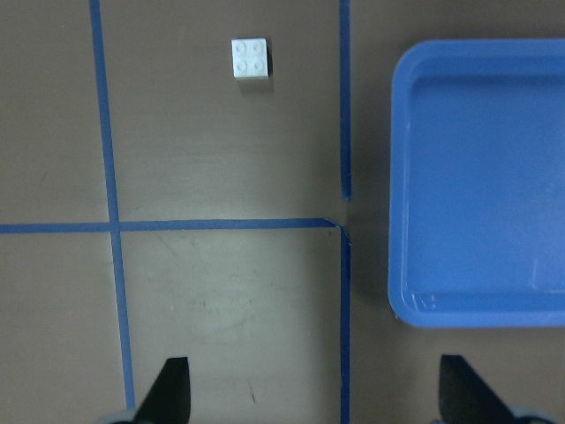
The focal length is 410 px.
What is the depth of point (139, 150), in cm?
40.1
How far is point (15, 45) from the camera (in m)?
0.386
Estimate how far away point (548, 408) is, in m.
0.439
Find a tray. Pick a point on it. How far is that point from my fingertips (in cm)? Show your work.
Where the fingertips would meet: pixel (316, 360), depth ≈ 16.0 cm
Tray: pixel (478, 246), depth ≈ 40.9 cm
Ahead = object depth − fingertip depth = 40.9 − 16.0 = 24.9 cm
Right of the fingertips ≈ 18.0 cm
Down from the fingertips ≈ -2.3 cm
Straight-line distance = √(ahead² + right² + down²) = √(24.9² + 18.0² + (-2.3)²) = 30.8 cm
